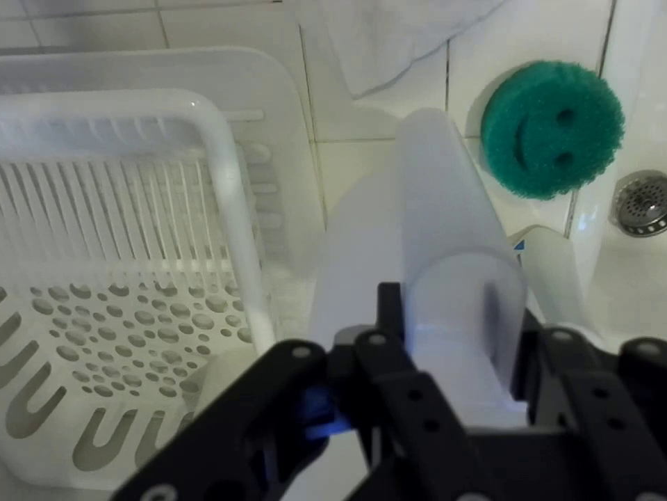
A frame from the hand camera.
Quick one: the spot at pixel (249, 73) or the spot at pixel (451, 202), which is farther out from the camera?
The spot at pixel (249, 73).
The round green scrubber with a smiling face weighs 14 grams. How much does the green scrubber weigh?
14 grams
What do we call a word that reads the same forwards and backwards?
A word that reads the same both ways is called a palindrome.
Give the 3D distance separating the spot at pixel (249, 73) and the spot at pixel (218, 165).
13 centimeters.
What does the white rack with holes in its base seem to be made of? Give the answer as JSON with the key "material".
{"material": "plastic"}
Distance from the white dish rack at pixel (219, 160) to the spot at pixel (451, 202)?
17 centimeters.
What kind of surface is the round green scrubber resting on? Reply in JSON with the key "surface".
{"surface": "white tiles"}
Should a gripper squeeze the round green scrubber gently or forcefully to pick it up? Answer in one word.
Gently
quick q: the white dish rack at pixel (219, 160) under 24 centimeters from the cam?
No.
